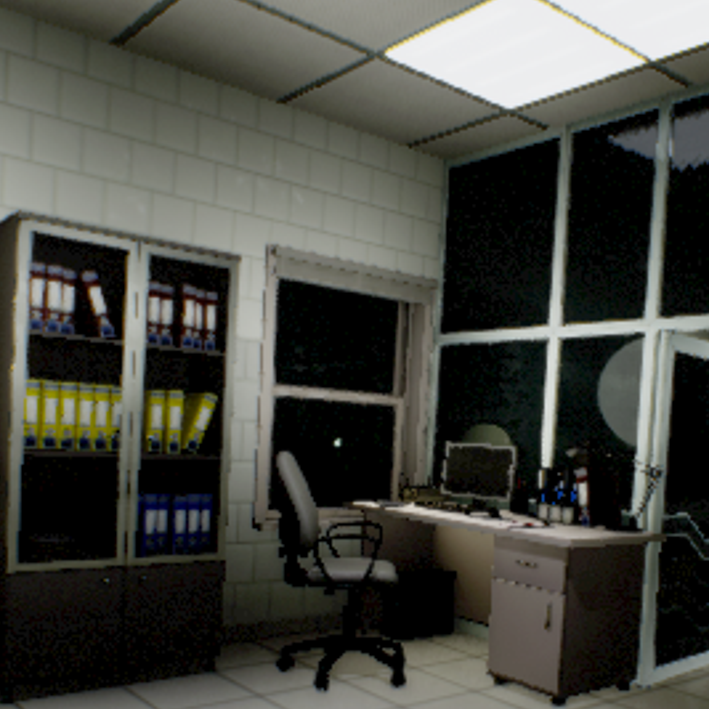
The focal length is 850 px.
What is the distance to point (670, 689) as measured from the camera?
439cm

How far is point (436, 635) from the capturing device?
544 cm

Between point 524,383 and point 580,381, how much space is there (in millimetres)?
457

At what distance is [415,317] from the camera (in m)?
6.16

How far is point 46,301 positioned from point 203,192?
4.24ft

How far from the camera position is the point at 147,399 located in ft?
15.0

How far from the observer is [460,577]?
550 cm

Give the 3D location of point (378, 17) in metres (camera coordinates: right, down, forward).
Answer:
(0.14, -1.55, 4.27)

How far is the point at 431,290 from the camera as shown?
6139 millimetres

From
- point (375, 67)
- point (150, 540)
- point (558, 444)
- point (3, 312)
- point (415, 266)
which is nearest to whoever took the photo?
point (3, 312)

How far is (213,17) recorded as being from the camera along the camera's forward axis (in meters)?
4.44

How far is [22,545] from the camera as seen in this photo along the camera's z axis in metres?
4.26

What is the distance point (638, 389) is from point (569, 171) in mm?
1462

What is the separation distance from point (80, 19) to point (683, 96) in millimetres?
3139

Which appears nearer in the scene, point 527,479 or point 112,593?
point 112,593

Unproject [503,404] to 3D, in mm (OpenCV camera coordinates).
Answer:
(1003, 358, 5566)

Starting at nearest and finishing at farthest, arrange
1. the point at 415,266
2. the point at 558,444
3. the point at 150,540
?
1. the point at 150,540
2. the point at 558,444
3. the point at 415,266

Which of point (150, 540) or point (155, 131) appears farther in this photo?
point (155, 131)

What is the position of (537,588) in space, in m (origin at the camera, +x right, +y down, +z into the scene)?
(0.95, 1.22, 4.20)

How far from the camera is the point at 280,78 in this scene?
5.10 m

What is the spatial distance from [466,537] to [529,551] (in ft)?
4.22

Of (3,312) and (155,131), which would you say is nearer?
(3,312)

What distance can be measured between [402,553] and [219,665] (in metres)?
1.51
